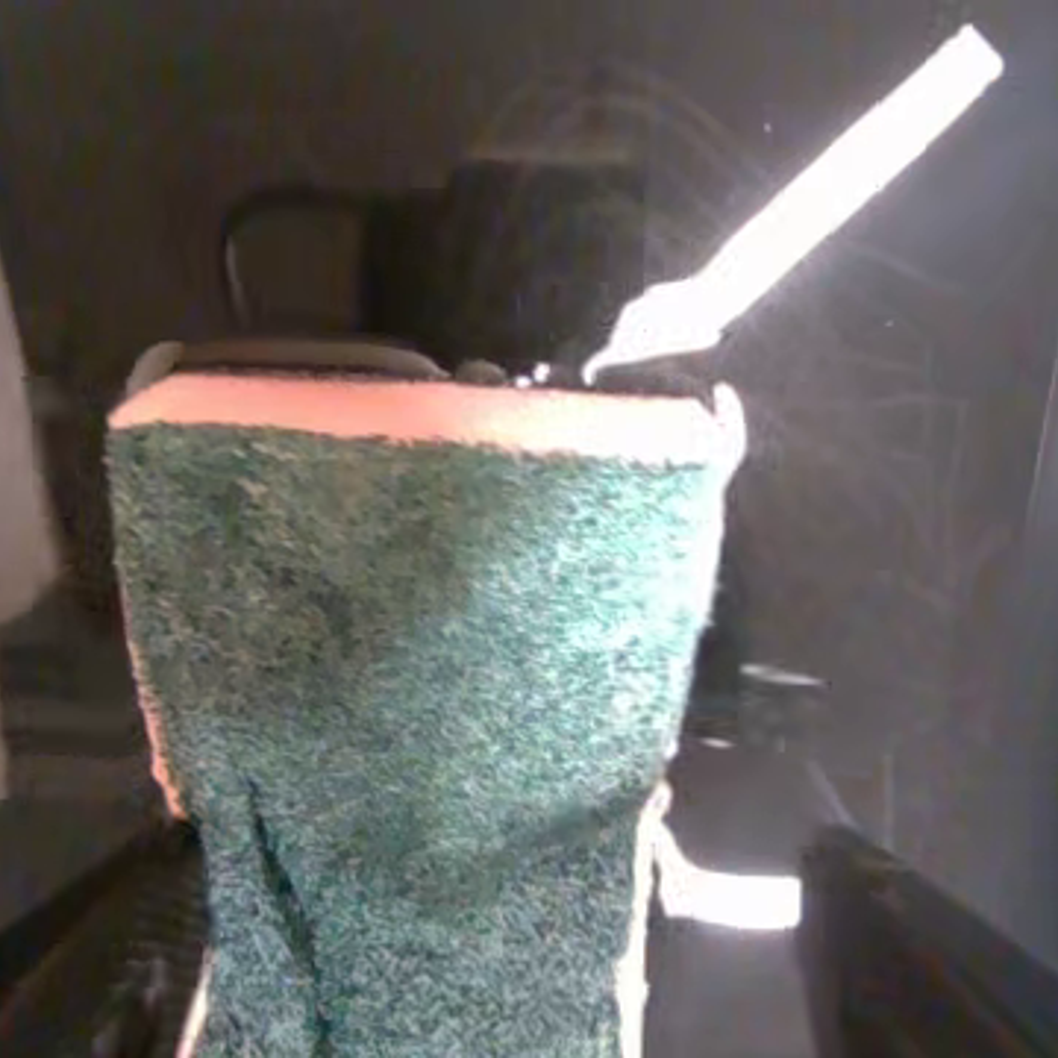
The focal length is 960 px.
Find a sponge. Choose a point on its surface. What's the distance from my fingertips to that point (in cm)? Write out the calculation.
Where the fingertips would meet: pixel (496, 869), depth: about 9.5 cm
Sponge: pixel (421, 548), depth: about 7.8 cm
Ahead = object depth - fingertip depth = 7.8 - 9.5 = -1.7 cm
Right of the fingertips: about -0.6 cm
Down from the fingertips: about -3.2 cm
Distance = sqrt(ahead^2 + right^2 + down^2) = sqrt((-1.7)^2 + (-0.6)^2 + (-3.2)^2) = 3.7 cm
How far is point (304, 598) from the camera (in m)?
0.080
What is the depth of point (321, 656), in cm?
8.2
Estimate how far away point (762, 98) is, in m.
0.097
